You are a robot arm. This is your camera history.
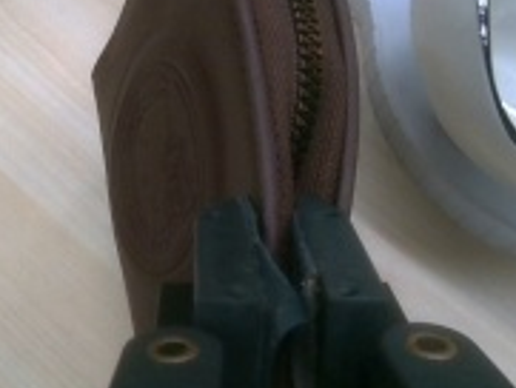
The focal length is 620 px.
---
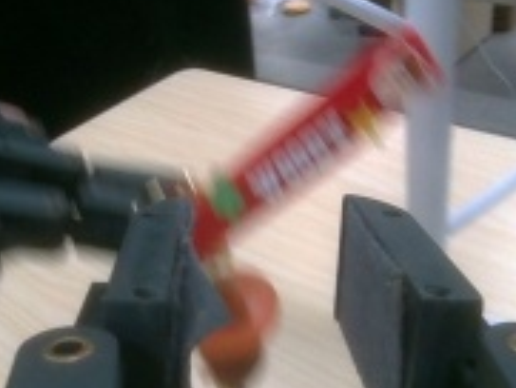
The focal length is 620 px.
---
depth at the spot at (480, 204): 12.5 inches
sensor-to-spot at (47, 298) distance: 17.5 inches
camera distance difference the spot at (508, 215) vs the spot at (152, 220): 14.4 inches
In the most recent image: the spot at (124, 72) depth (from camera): 33.8 inches
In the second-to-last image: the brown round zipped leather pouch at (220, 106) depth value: 4.9 inches
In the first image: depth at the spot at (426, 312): 8.8 inches
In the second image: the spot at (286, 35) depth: 94.7 inches
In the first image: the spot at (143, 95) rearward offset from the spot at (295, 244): 2.9 inches
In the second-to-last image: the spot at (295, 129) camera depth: 4.9 inches
